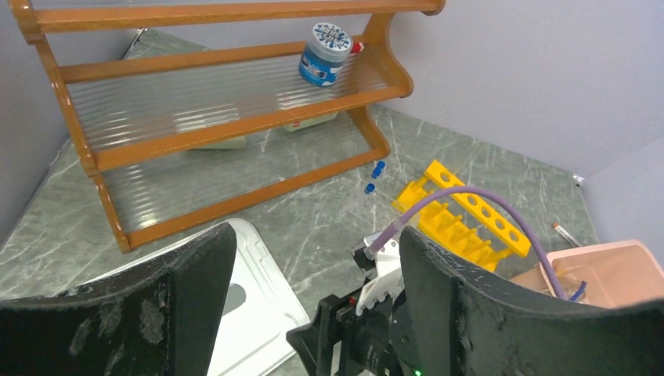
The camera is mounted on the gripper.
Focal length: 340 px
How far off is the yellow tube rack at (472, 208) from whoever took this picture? 59.6 cm
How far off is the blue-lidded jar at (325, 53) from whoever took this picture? 47.1 cm
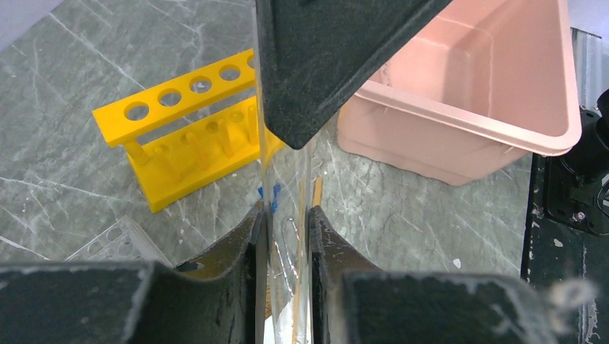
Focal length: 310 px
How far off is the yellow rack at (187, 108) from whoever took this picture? 29.7 cm
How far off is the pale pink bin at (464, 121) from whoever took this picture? 25.4 cm
